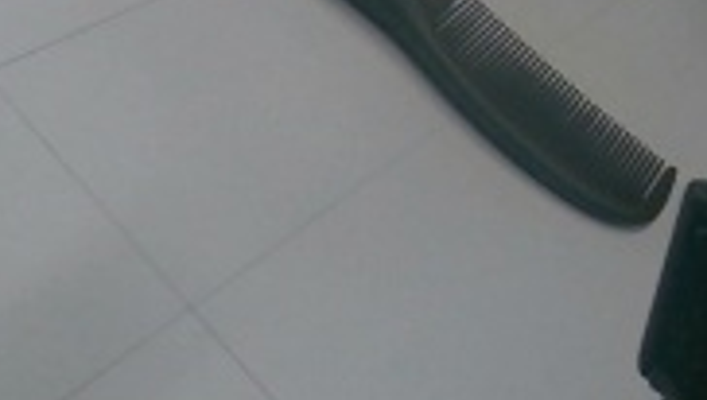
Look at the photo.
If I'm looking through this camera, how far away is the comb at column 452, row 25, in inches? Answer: The camera is 12.8 inches from the comb at column 452, row 25.
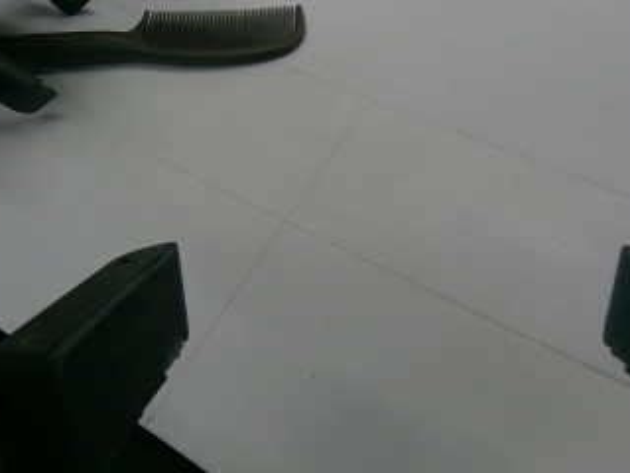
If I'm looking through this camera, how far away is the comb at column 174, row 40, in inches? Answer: The camera is 11.0 inches from the comb at column 174, row 40.
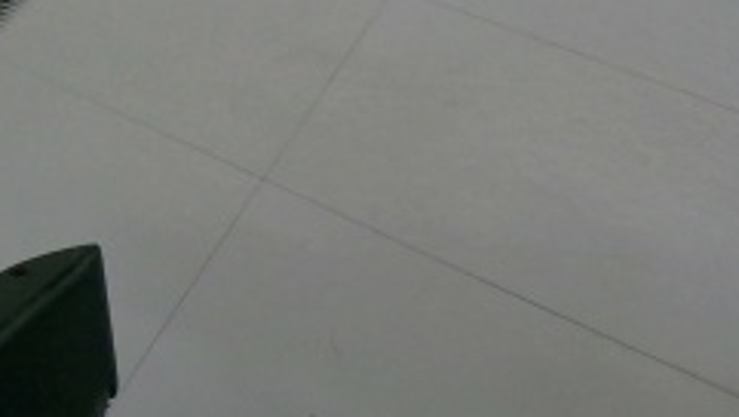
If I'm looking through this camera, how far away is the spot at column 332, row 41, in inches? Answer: The camera is 9.5 inches from the spot at column 332, row 41.
